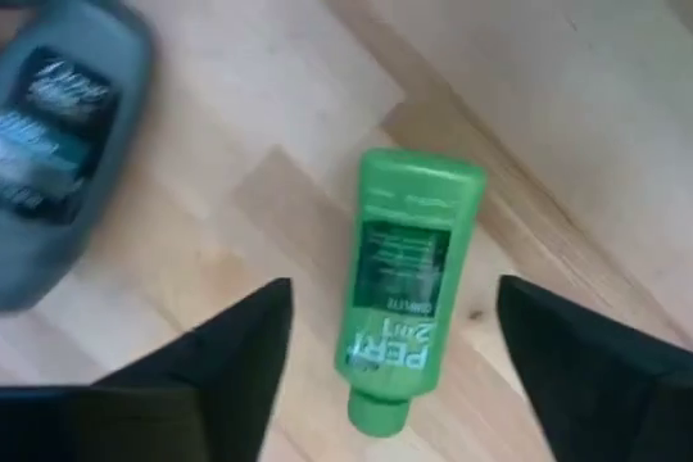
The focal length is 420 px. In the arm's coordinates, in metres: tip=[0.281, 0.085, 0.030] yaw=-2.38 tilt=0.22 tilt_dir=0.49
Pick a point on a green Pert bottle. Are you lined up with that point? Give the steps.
Green Pert bottle: at (398, 277)
Spot straight below the gripper: (406, 296)
Gap right in the picture ≈ -0.002 m
Gap up in the picture ≈ 0.005 m
Picture right, in the arm's axes = (cos(yaw), sin(yaw)) = (cos(-2.38), sin(-2.38)) = (-0.724, -0.690)
Picture up, in the arm's axes = (-sin(yaw), cos(yaw)) = (0.690, -0.724)
Move = gap right · picture right + gap up · picture up = -0.002 · (-0.724, -0.690) + 0.005 · (0.690, -0.724) = (0.005, -0.002) m
Target = tip + move = (0.281, 0.085) + (0.005, -0.002) = (0.286, 0.083) m
Length of the move = √(0.005² + (-0.002)²) = 0.005 m
Lined up (within 0.02 m)? 0.005 < 0.02, so yes
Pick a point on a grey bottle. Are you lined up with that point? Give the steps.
Grey bottle: at (40, 153)
Spot straight below the gripper: (406, 296)
Gap right in the picture ≈ -0.113 m
Gap up in the picture ≈ 0.036 m
Picture right, in the arm's axes = (cos(yaw), sin(yaw)) = (cos(-2.38), sin(-2.38)) = (-0.724, -0.690)
Picture up, in the arm's axes = (-sin(yaw), cos(yaw)) = (0.690, -0.724)
Move = gap right · picture right + gap up · picture up = -0.113 · (-0.724, -0.690) + 0.036 · (0.690, -0.724) = (0.107, 0.052) m
Target = tip + move = (0.281, 0.085) + (0.107, 0.052) = (0.388, 0.137) m
Length of the move = √(0.107² + 0.052²) = 0.119 m
Lined up (within 0.02 m)? 0.119 ≥ 0.02, so no
